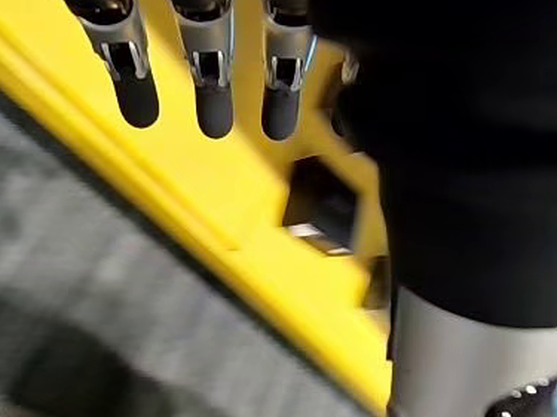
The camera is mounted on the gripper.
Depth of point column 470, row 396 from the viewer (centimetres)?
It's 10.8 centimetres away.
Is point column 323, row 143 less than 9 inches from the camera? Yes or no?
no
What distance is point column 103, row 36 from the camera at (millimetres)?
Depth: 137 millimetres.
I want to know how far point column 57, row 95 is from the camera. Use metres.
Estimated at 0.346 metres.
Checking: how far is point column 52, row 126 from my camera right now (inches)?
14.6 inches, roughly.
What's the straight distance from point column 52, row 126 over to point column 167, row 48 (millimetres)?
~121 millimetres
